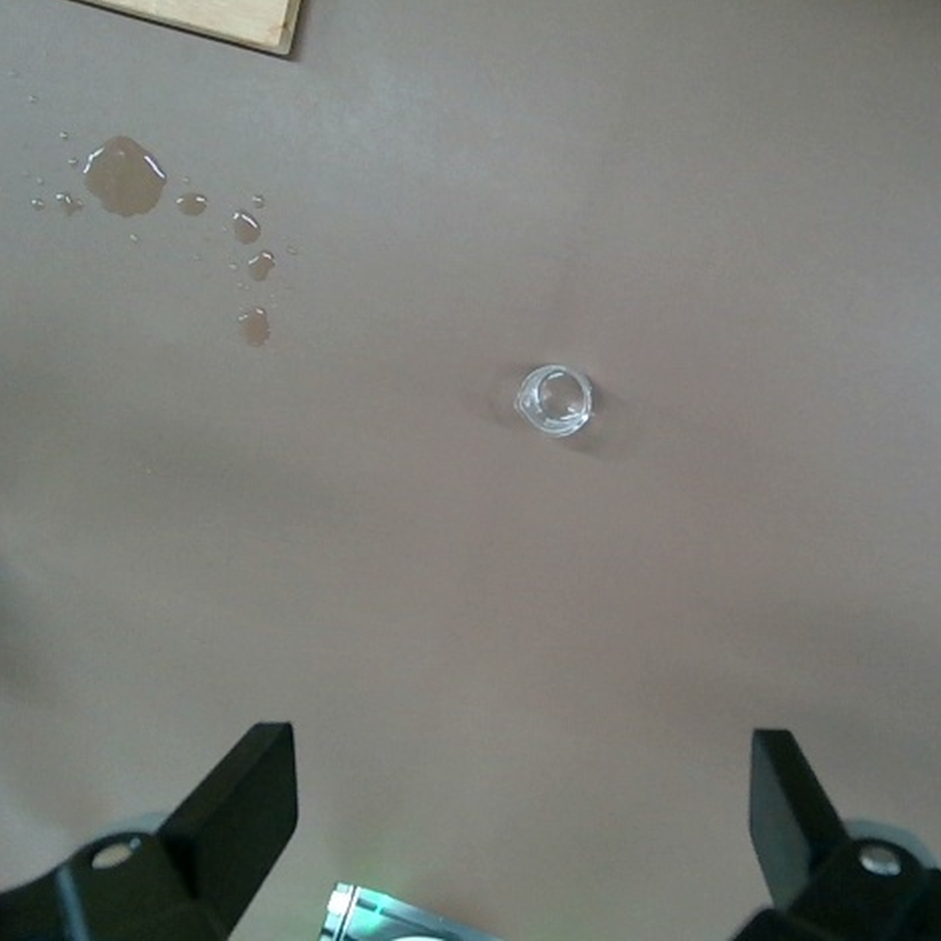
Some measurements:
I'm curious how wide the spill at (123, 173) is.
58 mm
